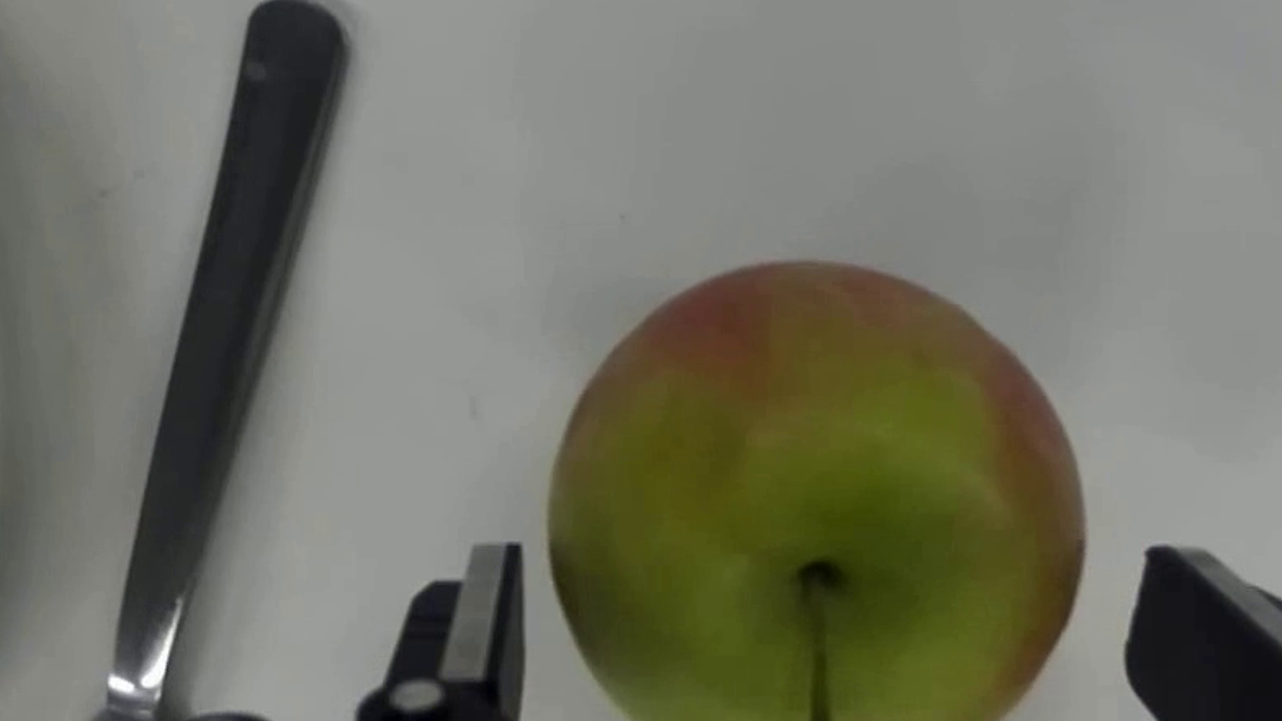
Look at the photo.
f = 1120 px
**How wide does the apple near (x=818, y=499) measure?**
Something like 6.4 cm.

